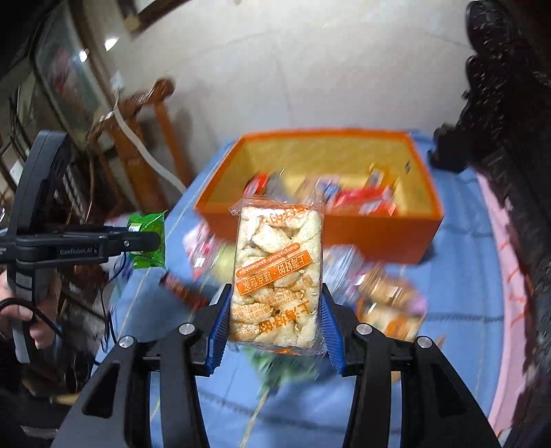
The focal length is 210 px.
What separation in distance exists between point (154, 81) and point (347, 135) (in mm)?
662

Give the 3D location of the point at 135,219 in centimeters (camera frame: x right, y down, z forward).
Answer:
(-15.3, -1.6, 19.5)

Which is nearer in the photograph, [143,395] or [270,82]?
[143,395]

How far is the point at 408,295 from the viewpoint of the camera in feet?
0.693

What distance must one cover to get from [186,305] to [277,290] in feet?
0.956

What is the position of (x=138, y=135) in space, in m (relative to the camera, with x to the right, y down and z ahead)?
(-0.453, -0.324, 0.540)

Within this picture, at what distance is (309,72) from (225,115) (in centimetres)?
29.7

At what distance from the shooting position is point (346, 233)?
255mm

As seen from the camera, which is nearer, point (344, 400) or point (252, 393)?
point (344, 400)

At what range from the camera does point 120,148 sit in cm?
61.7

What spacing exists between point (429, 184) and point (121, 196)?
3.834ft

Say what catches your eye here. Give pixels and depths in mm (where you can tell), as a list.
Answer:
- clear rice-cracker pack (277, 279)
- orange box (344, 227): 246 mm

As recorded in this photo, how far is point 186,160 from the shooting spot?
0.792 m

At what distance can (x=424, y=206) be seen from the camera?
255 mm

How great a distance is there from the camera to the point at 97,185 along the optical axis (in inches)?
40.86

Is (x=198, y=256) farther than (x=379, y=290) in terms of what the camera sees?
Yes

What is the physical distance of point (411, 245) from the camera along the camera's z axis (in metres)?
0.243

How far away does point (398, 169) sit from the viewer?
36.7 cm
